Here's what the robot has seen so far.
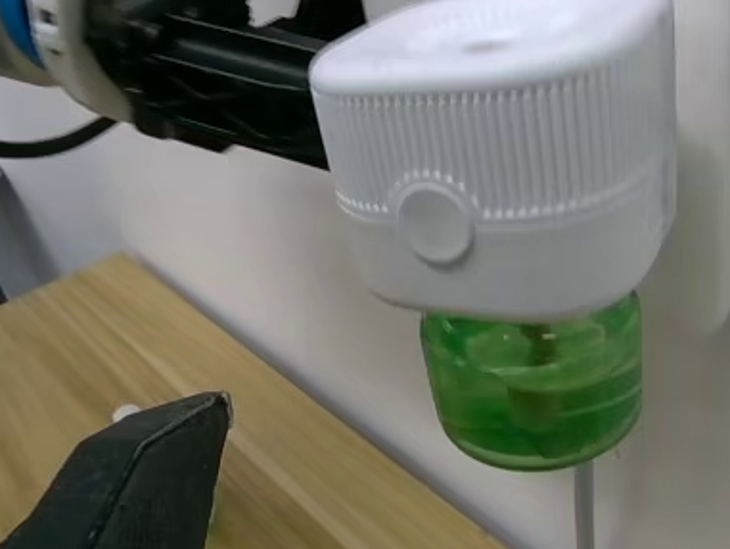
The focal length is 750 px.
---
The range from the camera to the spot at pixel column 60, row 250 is 908 mm.
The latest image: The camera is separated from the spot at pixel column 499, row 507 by 357 mm.
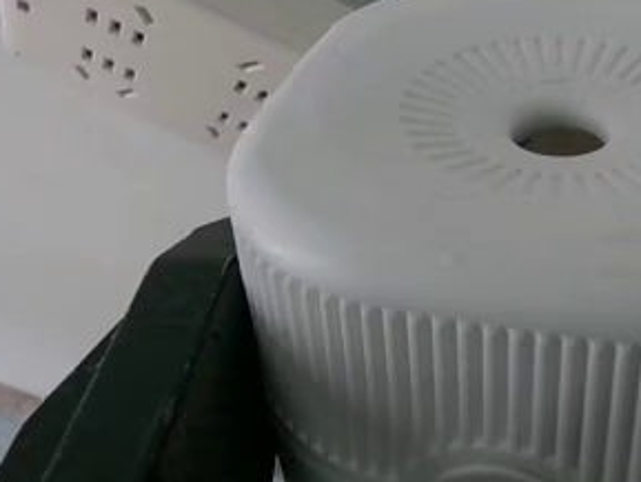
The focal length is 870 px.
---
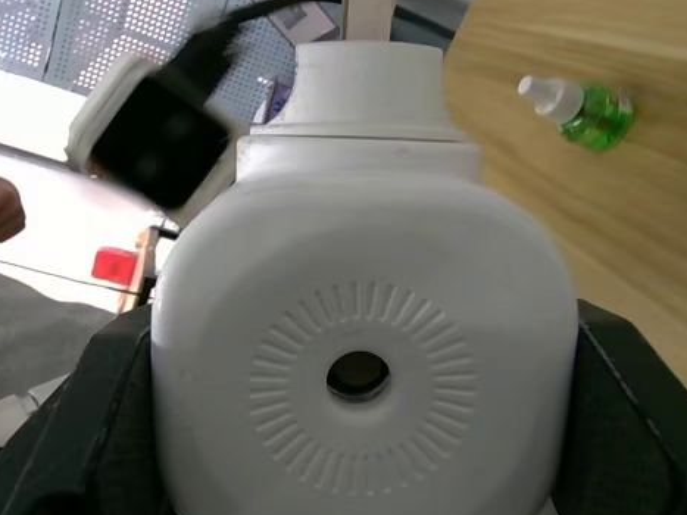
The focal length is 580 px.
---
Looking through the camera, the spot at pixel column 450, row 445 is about 78 mm away.
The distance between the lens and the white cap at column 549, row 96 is 401 mm.
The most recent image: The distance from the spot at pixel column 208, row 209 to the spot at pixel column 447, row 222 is 31 mm.
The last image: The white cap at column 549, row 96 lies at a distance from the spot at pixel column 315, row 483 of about 381 mm.
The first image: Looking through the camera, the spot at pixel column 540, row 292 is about 107 mm away.
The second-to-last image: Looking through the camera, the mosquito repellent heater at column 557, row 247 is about 63 mm away.
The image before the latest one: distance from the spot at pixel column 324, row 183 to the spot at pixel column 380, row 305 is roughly 13 mm
